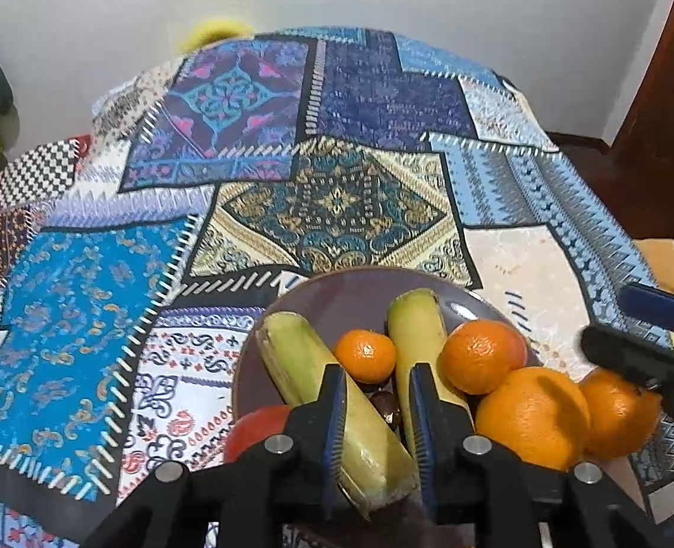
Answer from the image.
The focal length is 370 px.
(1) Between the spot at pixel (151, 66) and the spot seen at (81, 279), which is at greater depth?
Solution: Comparing the spot seen at (81, 279) and the spot at pixel (151, 66), the more distant object is the spot at pixel (151, 66).
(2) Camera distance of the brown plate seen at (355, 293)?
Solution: In camera coordinates, the brown plate seen at (355, 293) has a depth of 24 cm.
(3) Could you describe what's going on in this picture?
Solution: Dark gripper fingers reach over a plate of fruit, including orange citrus, something round and red, and long yellow-green pieces. The plate rests on a colorful patchwork-patterned fabric with blues, whites and ornate designs. A pale wall is visible behind it.
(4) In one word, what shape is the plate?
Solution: Round
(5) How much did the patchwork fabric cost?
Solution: Can't tell from the photo.
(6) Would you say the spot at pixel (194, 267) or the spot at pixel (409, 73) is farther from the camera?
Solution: Between the spot at pixel (194, 267) and the spot at pixel (409, 73), the greater distance from the camera belongs to the spot at pixel (409, 73).
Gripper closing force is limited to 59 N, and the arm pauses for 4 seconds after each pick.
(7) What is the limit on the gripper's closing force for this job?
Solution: The closing force is limited to 59 N.
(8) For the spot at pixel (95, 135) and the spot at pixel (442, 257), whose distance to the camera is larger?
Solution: Between the spot at pixel (95, 135) and the spot at pixel (442, 257), the greater distance from the camera belongs to the spot at pixel (95, 135).
